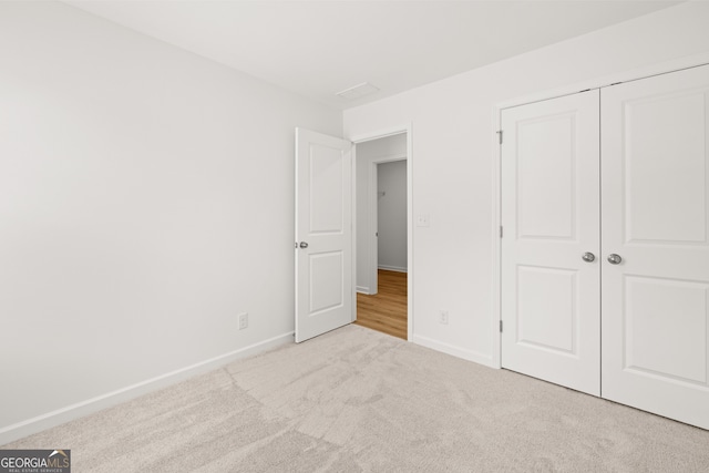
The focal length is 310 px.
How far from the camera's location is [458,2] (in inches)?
72.6

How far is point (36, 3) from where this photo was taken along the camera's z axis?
5.78ft

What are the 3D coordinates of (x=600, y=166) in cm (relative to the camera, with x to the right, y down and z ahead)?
(166, -47, 208)

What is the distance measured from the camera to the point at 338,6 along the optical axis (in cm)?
187

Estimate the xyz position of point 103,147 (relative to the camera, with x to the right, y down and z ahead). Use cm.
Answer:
(-162, -57, 200)

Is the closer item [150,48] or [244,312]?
[150,48]

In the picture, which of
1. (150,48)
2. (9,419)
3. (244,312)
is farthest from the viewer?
(244,312)

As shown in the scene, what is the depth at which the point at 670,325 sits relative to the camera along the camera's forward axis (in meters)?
1.89

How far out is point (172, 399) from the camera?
6.97ft

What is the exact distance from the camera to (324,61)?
2.52 m

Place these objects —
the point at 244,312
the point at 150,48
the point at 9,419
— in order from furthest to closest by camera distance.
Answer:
the point at 244,312 > the point at 150,48 > the point at 9,419

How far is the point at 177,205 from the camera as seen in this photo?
235 centimetres

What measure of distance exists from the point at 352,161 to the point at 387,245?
13.6 ft

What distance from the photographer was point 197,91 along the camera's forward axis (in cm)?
245

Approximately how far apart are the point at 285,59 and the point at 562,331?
9.77ft

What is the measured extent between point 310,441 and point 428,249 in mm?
1872

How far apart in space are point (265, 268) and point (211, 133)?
126 cm

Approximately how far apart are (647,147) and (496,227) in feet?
3.33

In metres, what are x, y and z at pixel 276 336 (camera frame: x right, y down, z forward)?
(-0.76, 0.97, 3.03)

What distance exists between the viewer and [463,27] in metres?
2.07

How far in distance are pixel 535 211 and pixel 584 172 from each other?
394mm

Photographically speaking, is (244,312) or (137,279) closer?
(137,279)
